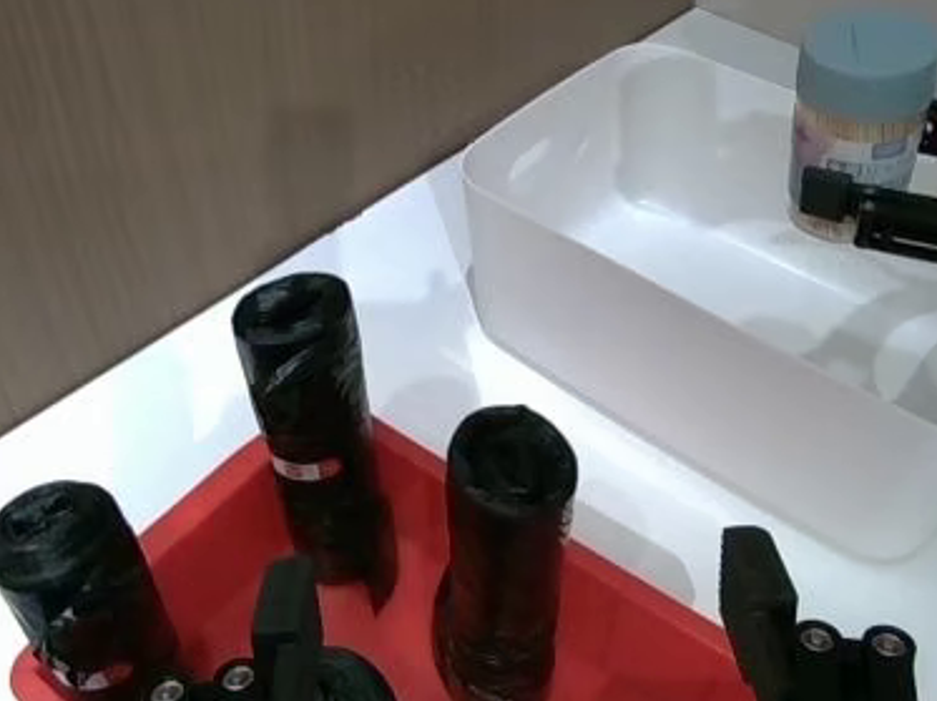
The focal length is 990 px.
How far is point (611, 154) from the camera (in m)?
0.659
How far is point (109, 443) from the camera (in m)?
0.530
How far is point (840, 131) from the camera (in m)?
0.371
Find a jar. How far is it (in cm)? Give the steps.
Position in the image: (867, 64)
Opposite edges: (843, 238), (876, 10)
Size in the image = √((876 − 843)² + (238 − 10)²) = 230 px
Real size ≈ 8.9 cm
Distance = focal length × real size ÷ size in the image = 990 × 8.9 ÷ 230 = 38.3 cm
